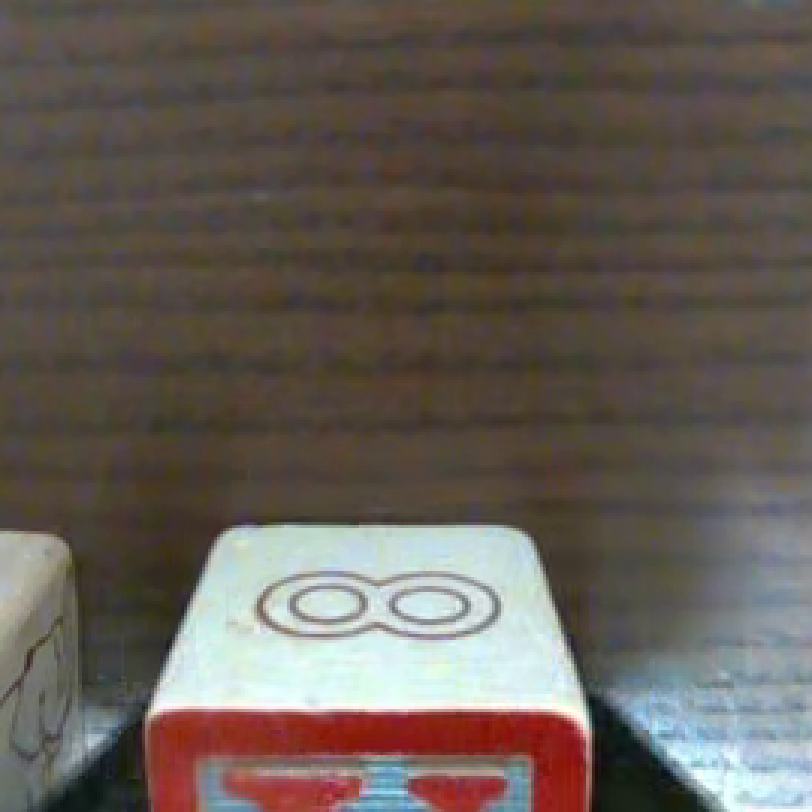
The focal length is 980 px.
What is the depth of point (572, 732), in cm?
6.6
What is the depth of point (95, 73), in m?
0.082
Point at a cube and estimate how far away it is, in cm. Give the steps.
Location: (369, 707)
Edges: (146, 736), (587, 736)
Size in pixels = 587 − 146 = 441 px
Physical size ≈ 3.0 cm
Distance = focal length × physical size / size in pixels = 980 × 3.0 / 441 = 6.7 cm
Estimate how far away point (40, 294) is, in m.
0.088
